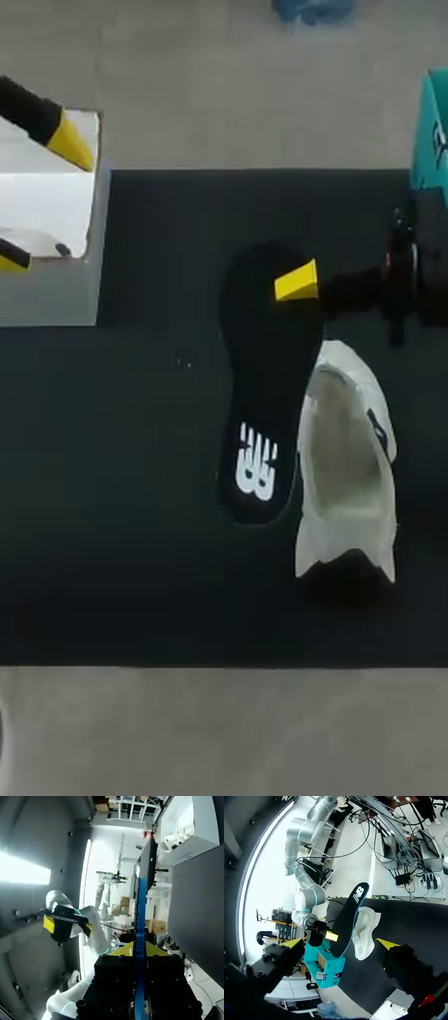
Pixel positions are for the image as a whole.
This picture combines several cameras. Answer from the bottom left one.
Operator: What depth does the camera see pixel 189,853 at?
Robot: 40.0 centimetres
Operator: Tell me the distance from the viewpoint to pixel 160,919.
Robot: 310.7 centimetres
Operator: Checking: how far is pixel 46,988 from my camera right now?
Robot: 349.2 centimetres
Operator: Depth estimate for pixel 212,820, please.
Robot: 24.7 centimetres
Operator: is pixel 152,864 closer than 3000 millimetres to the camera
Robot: yep
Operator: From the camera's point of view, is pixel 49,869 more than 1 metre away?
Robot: yep
